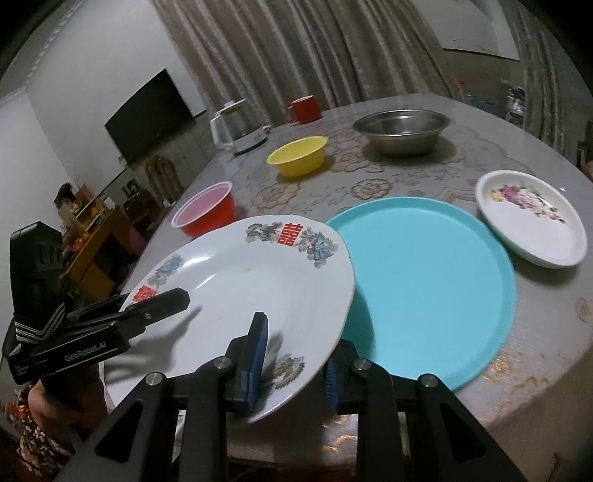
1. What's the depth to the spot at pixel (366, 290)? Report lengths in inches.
7 inches
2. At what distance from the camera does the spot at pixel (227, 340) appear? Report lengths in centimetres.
14 centimetres
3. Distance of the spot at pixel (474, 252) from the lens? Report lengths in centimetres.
15 centimetres
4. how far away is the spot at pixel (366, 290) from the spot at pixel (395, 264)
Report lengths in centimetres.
4 centimetres
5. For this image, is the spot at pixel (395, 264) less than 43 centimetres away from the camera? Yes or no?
yes
